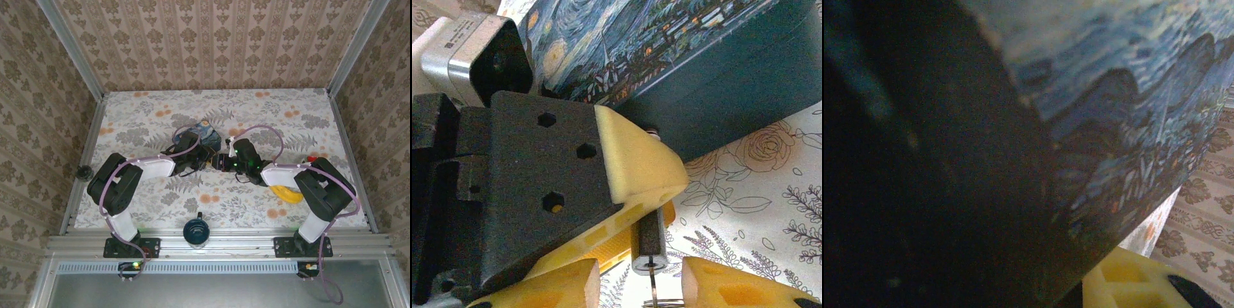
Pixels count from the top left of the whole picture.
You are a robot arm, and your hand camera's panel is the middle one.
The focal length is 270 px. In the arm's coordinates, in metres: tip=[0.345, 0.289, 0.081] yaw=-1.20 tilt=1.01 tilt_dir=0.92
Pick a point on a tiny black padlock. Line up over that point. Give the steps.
Tiny black padlock: at (648, 236)
Where the gripper would land: (640, 271)
Offset right in the image: about 0.005 m
Offset up in the image: about 0.011 m
Image right, in the arm's axes = (cos(yaw), sin(yaw)) = (cos(-1.20), sin(-1.20)) = (0.362, -0.932)
Image up, in the arm's axes = (-sin(yaw), cos(yaw)) = (0.932, 0.362)
Move = offset right * image right + offset up * image up = 0.005 * (0.362, -0.932) + 0.011 * (0.932, 0.362) = (0.012, -0.001) m
Goal = tip + move = (0.345, 0.289) + (0.012, -0.001) = (0.357, 0.288) m
Distance to move = sqrt(0.012^2 + (-0.001)^2) = 0.012 m
Lined up before the move (within 0.02 m)? 0.012 < 0.02, so yes
